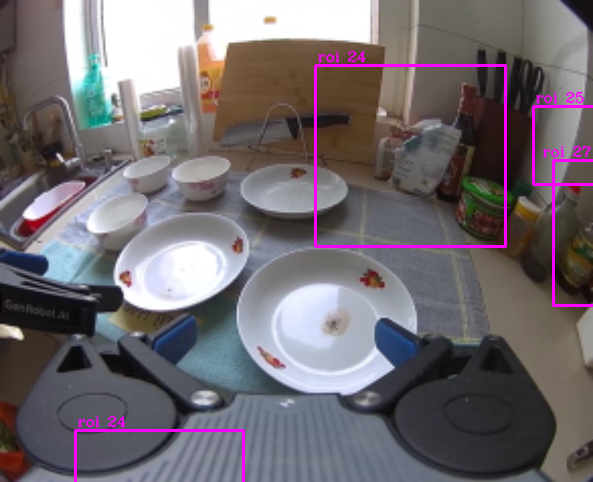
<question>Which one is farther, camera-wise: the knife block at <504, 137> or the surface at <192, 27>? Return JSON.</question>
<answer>{"result": "surface at <192, 27>"}</answer>
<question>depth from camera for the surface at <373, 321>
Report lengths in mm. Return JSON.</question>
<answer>{"result_mm": 282}</answer>
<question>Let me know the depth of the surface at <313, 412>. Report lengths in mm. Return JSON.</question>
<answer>{"result_mm": 51}</answer>
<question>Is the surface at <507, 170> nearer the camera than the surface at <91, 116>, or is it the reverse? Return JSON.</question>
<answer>{"result": "surface at <507, 170>"}</answer>
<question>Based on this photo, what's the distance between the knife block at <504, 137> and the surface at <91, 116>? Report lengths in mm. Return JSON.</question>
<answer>{"result_mm": 1229}</answer>
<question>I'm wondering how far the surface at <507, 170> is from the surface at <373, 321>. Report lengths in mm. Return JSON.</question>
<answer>{"result_mm": 438}</answer>
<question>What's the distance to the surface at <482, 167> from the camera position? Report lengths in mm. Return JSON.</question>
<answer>{"result_mm": 423}</answer>
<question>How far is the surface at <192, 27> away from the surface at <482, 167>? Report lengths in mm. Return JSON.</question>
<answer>{"result_mm": 874}</answer>
